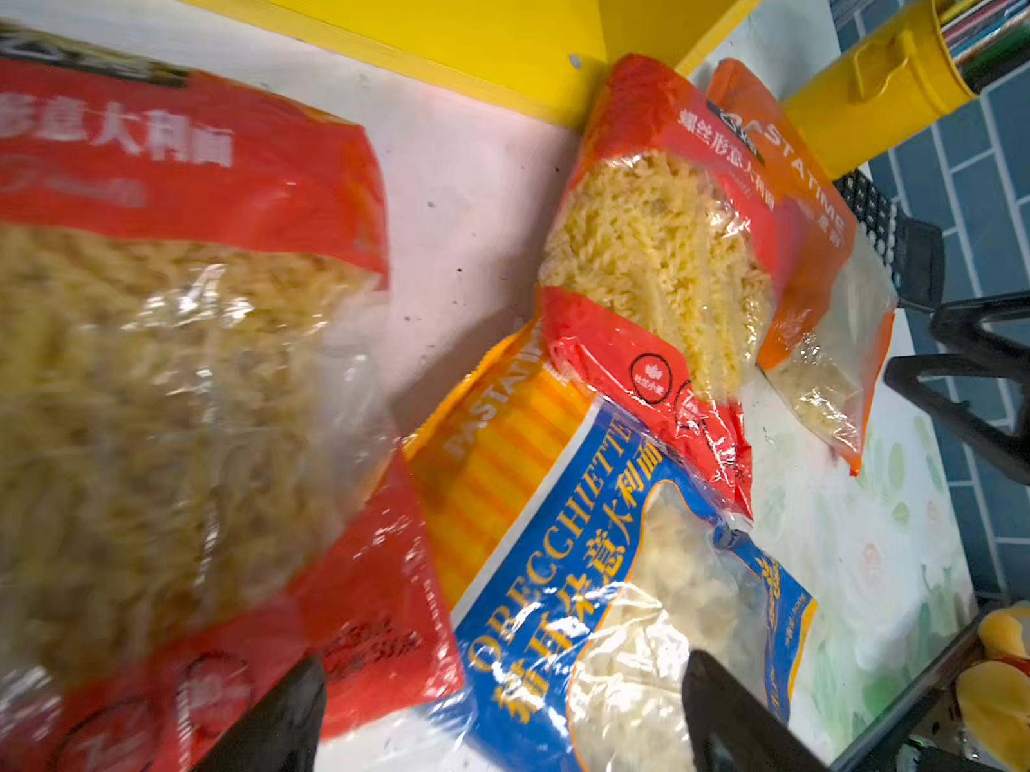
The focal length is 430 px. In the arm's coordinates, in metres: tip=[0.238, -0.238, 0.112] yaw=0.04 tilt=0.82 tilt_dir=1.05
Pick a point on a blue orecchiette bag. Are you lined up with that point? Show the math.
Blue orecchiette bag: at (602, 602)
Where the gripper would land if it went straight down: (424, 630)
Error right in the image: about 0.073 m
Error up in the image: about 0.000 m
Image right, in the arm's axes = (cos(yaw), sin(yaw)) = (cos(0.04), sin(0.04)) = (0.999, 0.040)
Image up, in the arm's axes = (-sin(yaw), cos(yaw)) = (-0.040, 0.999)
Move = error right * image right + error up * image up = 0.073 * (0.999, 0.040) + 0.000 * (-0.040, 0.999) = (0.073, 0.003) m
Target = tip + move = (0.238, -0.238) + (0.073, 0.003) = (0.311, -0.235) m
Length of the move = sqrt(0.073^2 + 0.003^2) = 0.073 m
Lined up (within 0.02 m)? 0.073 >= 0.02, so no
